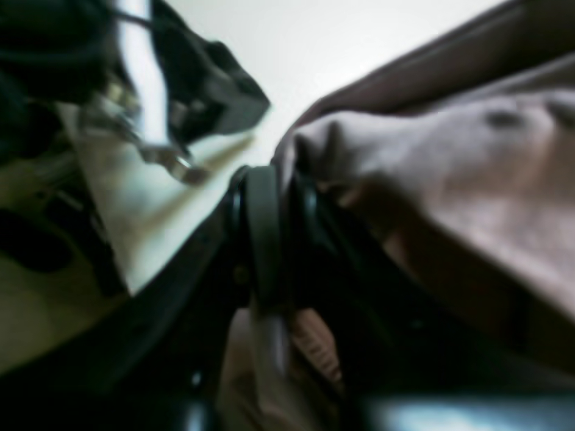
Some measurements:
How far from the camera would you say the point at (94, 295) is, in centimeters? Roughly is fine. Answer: Depth: 95cm.
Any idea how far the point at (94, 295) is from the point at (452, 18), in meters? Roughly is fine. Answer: approx 1.05m
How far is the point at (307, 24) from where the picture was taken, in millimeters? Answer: Close to 265mm.
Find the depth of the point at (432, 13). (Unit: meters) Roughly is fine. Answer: Roughly 0.27m.
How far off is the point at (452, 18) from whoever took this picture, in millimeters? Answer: Roughly 272mm from the viewpoint.
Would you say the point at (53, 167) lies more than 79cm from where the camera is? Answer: Yes
